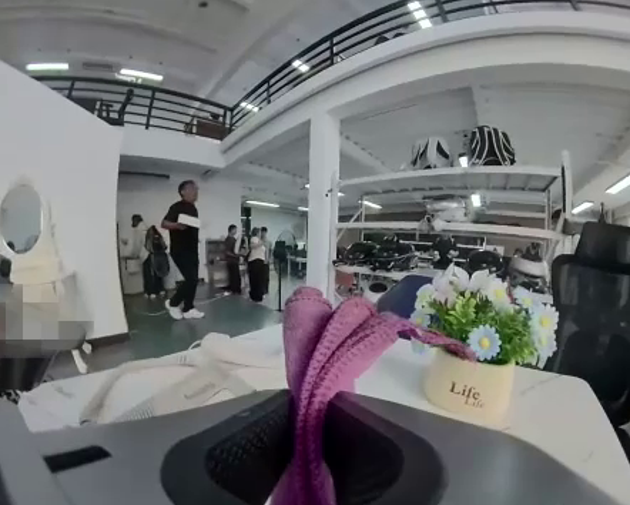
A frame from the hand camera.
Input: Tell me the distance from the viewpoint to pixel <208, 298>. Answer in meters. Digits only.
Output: 3.58
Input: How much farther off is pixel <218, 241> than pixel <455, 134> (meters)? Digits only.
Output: 1.99
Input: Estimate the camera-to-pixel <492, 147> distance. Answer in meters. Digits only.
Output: 1.25
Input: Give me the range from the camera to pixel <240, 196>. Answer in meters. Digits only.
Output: 4.94
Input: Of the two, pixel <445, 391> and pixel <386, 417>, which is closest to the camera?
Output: pixel <386, 417>
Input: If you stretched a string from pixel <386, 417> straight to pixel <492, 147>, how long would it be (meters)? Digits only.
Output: 1.91
